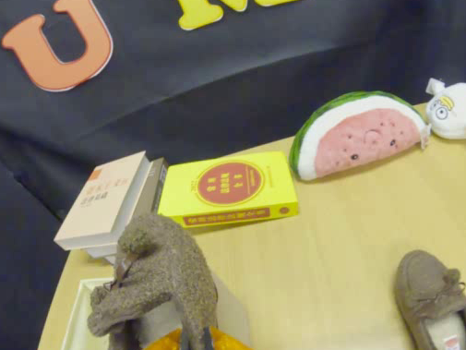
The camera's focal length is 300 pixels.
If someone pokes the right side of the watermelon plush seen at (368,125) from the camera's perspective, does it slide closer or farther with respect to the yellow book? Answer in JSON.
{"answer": "closer"}

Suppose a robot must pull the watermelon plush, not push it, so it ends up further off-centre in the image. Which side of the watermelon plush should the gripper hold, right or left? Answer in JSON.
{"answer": "right"}

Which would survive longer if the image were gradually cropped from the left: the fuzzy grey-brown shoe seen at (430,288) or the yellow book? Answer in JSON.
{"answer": "the fuzzy grey-brown shoe"}

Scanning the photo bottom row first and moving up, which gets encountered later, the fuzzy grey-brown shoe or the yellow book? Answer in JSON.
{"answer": "the yellow book"}

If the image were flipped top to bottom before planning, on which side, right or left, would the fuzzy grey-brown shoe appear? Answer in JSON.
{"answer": "right"}

